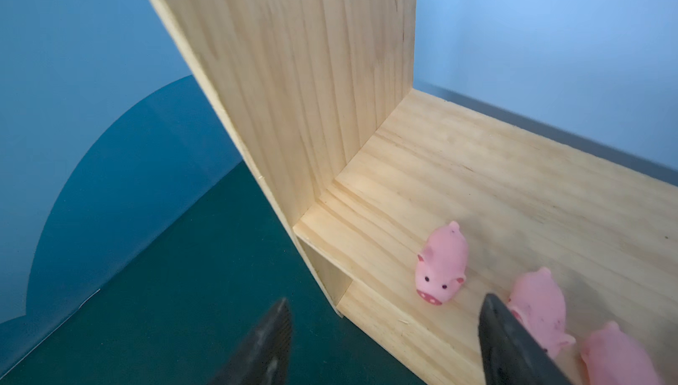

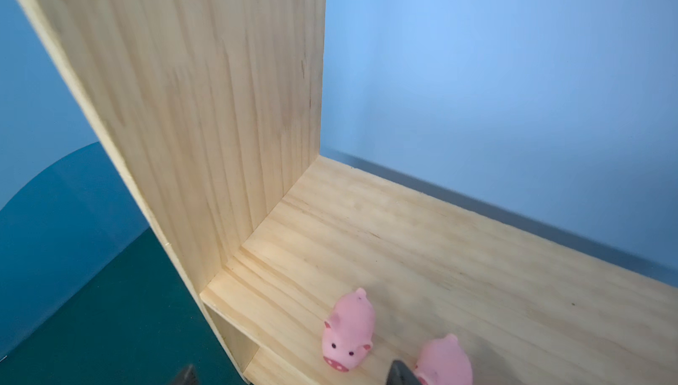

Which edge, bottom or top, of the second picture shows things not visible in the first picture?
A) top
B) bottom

A)

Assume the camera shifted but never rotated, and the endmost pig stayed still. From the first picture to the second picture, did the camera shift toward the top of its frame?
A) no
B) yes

B)

